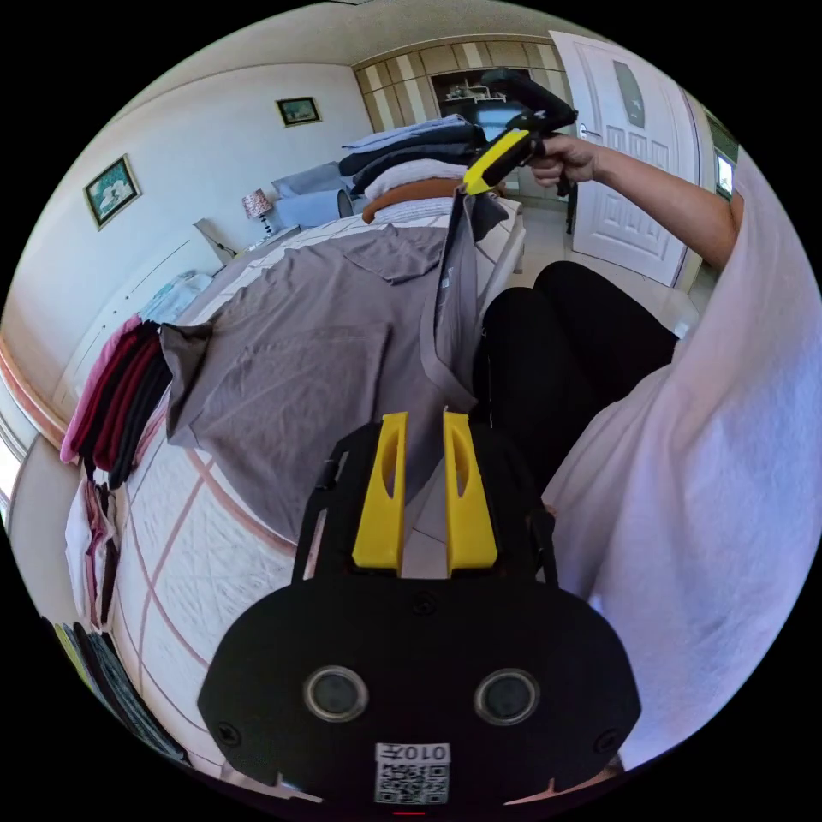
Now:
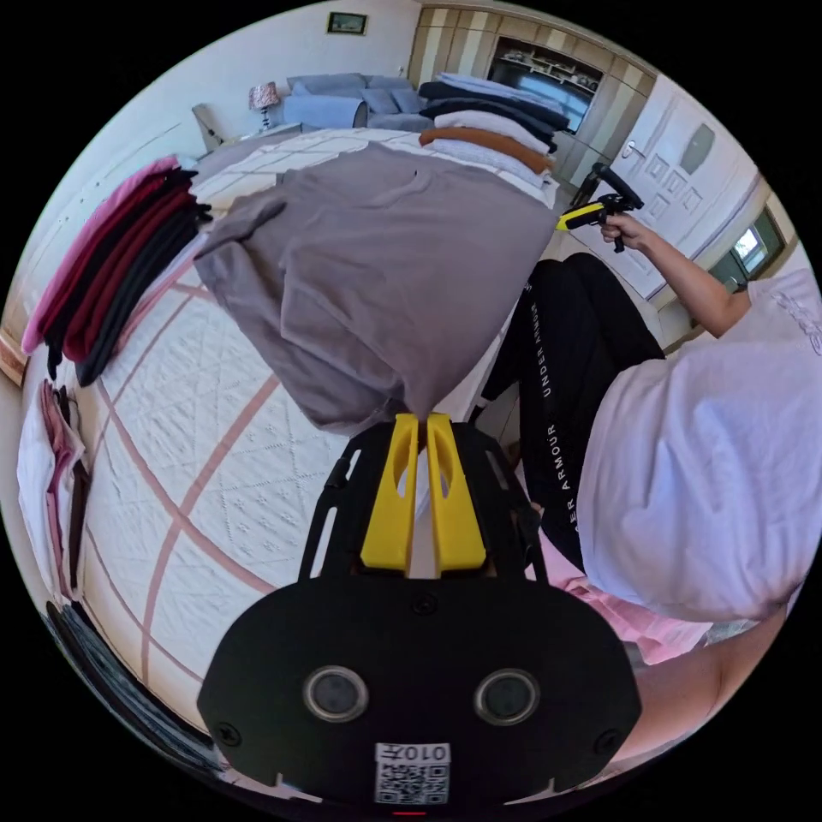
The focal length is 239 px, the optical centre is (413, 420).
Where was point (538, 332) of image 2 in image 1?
[490, 390]
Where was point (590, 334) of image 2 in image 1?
[553, 370]
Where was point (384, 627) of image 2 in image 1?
on the gripper
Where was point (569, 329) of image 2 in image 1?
[524, 374]
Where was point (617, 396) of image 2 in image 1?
[585, 466]
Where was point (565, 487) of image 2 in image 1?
hidden
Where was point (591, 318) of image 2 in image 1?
[556, 345]
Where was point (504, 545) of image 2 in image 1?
on the gripper
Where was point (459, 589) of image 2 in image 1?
on the gripper
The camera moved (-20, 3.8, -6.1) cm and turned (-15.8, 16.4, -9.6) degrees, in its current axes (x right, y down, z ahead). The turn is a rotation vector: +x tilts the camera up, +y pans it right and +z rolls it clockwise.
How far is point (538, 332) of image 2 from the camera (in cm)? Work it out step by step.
In image 1: (490, 390)
Lens distortion: too large to triangulate
Estimated depth ≈ 38.9 cm
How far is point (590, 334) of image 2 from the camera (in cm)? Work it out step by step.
In image 1: (553, 370)
Lens distortion: too large to triangulate
Estimated depth ≈ 33.2 cm
